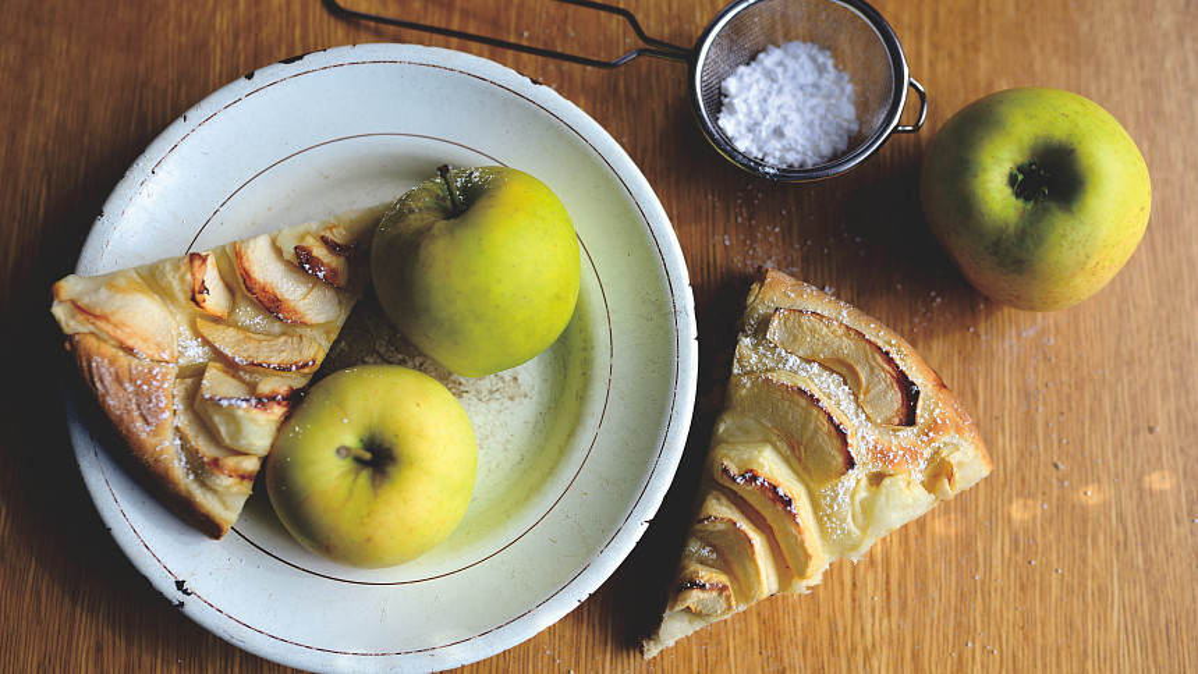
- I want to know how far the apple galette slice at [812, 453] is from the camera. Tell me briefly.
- 14.1 inches or so.
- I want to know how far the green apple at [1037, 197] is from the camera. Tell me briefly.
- 14.3 inches or so.
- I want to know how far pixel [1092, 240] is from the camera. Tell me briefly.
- 14.2 inches or so.
